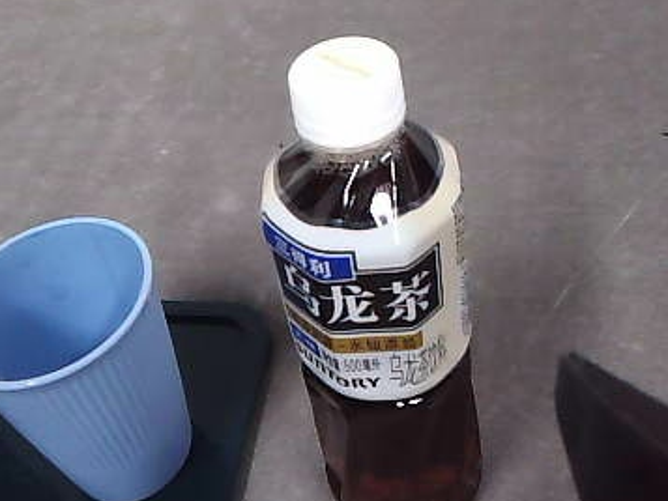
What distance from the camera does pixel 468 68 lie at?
544mm

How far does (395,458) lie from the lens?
0.999 ft

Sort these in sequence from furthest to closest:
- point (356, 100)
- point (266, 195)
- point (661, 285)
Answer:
point (661, 285)
point (266, 195)
point (356, 100)

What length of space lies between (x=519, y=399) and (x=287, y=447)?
103 millimetres

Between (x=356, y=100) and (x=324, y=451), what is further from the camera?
(x=324, y=451)

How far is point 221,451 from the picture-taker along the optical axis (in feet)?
1.230

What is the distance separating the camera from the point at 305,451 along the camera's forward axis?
376 millimetres

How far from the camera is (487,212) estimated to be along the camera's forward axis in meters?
0.457

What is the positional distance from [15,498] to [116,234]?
0.134m

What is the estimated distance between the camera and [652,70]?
517mm

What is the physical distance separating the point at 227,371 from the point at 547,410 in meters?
0.145

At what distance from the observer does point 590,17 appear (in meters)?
0.562

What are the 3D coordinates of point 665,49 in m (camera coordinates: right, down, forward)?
(0.202, -0.124, 0.527)

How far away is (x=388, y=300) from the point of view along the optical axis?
0.240 metres

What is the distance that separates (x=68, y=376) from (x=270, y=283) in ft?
0.556

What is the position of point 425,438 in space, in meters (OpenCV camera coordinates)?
(0.031, 0.064, 0.299)

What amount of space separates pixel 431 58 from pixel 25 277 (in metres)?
0.318

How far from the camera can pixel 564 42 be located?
1.799 ft

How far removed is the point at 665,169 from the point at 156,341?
0.954 ft

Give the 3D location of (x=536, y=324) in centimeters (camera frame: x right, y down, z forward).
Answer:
(9.3, 3.4, 40.5)

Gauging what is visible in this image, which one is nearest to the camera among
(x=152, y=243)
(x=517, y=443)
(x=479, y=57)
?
(x=517, y=443)

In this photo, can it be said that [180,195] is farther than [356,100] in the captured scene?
Yes

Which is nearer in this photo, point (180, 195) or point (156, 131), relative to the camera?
point (180, 195)
